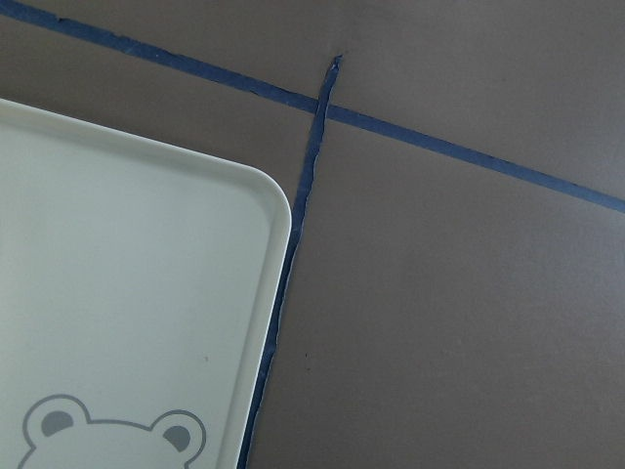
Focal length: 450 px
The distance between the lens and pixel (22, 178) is 0.258 m.
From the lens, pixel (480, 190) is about 0.343 m away.
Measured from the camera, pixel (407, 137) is 0.326 m away.
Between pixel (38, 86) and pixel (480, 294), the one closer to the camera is pixel (38, 86).
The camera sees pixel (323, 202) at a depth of 0.309 m.
